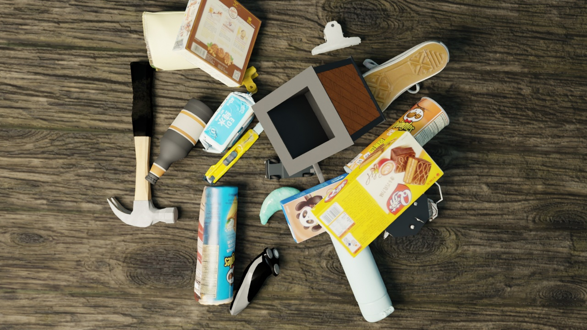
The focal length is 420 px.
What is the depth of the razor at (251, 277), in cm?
85.6
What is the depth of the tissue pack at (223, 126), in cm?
82.4
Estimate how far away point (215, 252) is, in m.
0.798
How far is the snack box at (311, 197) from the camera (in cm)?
84.3
